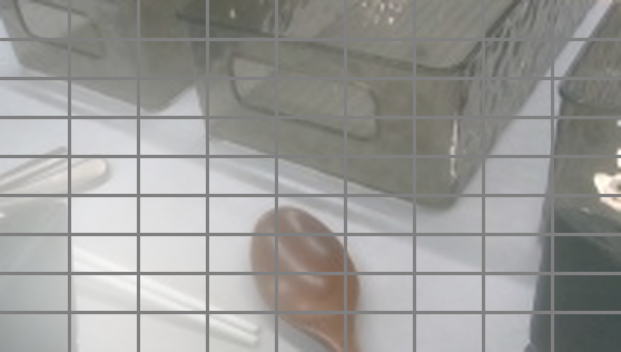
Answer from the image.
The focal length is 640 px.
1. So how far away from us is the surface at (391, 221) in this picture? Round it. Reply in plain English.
Approximately 30 cm.
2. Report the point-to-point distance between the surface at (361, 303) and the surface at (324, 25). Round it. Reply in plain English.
Best guess: 24 cm.
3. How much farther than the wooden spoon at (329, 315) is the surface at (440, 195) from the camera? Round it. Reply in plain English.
Roughly 5 cm farther from the camera.
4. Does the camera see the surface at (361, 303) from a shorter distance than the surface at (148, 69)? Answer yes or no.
Yes
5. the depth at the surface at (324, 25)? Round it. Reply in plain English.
Maybe 45 cm.
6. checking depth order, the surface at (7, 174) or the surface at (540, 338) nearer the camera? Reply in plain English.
It's the surface at (540, 338).
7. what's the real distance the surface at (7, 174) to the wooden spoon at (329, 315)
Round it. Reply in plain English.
22 cm
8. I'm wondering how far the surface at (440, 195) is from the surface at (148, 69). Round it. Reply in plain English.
roughly 19 cm
